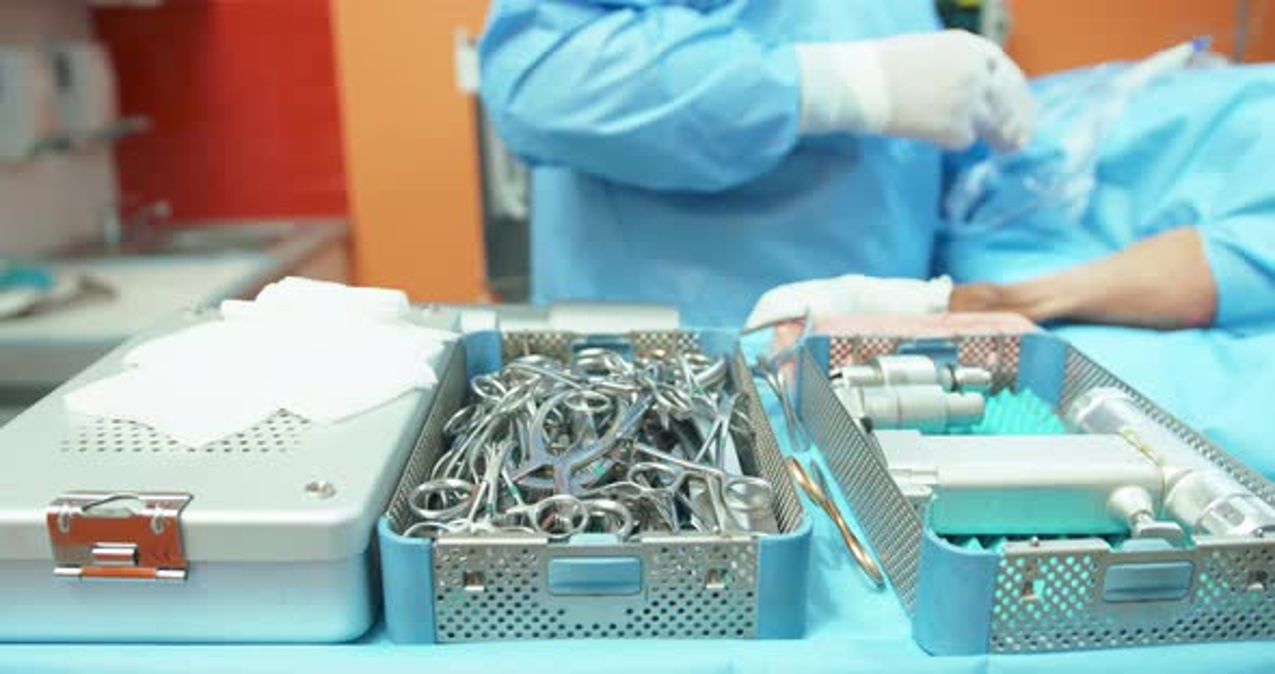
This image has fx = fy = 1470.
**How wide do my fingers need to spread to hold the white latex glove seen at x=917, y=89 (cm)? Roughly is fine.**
About 10 cm, judging by the image.

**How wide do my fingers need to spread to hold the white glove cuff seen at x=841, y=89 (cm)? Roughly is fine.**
About 9 cm, judging by the image.

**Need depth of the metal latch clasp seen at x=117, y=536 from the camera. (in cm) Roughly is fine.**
81 cm.

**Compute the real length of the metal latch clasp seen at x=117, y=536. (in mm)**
Maybe 73 mm.

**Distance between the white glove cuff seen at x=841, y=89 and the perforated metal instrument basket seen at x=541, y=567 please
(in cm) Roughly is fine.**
It's about 68 cm.

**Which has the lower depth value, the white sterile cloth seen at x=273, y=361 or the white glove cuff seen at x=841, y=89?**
The white sterile cloth, I think.

